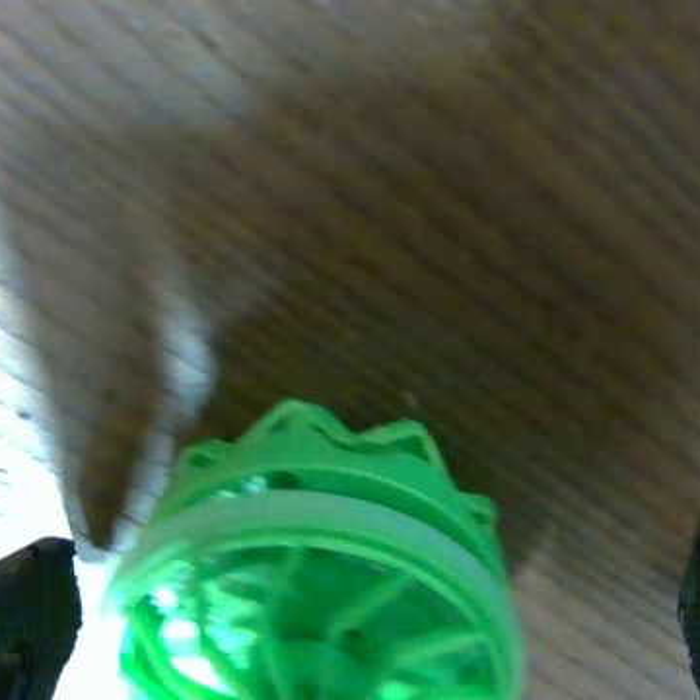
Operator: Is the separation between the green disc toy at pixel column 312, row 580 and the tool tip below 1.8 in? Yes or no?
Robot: Yes.
